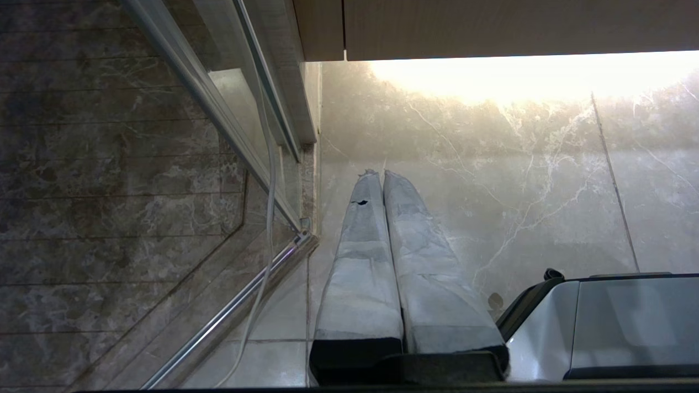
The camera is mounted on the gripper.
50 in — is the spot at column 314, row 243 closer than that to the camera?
Yes.

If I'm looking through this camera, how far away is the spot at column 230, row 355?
23.0 in.

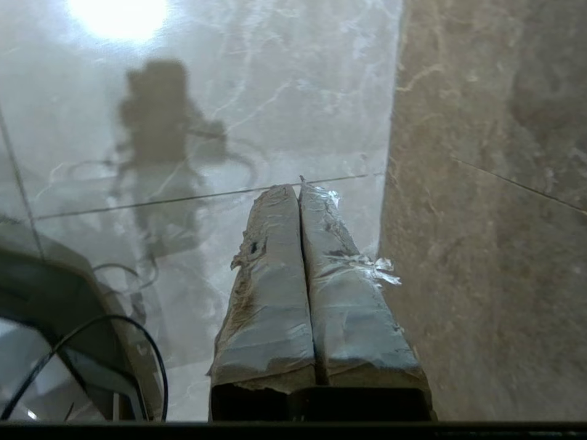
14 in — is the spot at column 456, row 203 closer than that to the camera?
No.

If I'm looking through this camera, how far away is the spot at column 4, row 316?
14.0 in.

